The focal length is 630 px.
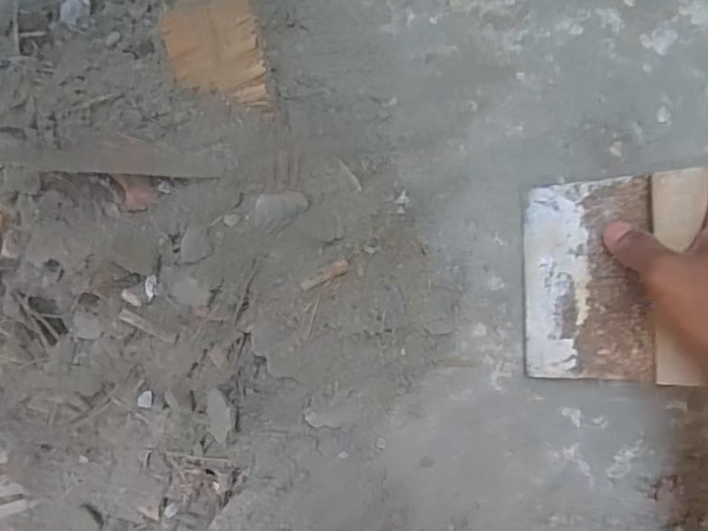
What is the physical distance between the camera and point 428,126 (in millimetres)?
447

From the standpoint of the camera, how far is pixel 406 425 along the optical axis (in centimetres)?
44.3

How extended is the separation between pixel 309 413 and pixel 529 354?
157mm

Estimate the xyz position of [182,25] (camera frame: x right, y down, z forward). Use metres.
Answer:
(-0.105, -0.145, 0.392)

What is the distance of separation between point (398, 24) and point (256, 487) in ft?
1.092

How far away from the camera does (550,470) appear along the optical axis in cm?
43.0

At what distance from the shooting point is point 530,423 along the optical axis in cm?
43.4

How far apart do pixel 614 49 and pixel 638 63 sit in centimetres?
1.8

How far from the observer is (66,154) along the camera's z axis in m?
0.398

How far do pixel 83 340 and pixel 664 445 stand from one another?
1.330 ft

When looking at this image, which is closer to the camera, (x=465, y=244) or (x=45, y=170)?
(x=45, y=170)

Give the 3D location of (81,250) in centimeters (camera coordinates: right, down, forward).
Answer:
(-17.4, -0.9, 39.7)

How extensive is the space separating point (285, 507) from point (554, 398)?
19.9cm

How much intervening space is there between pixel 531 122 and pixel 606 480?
251mm

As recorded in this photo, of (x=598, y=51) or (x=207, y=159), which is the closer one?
(x=207, y=159)

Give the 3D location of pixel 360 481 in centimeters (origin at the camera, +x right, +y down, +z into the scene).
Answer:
(0.4, 15.4, 43.6)

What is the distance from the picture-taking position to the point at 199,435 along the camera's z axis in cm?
41.8

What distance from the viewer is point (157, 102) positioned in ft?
1.335

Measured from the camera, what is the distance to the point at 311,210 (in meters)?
0.408

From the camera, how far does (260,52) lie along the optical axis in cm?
38.5

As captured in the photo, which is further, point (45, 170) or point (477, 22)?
point (477, 22)
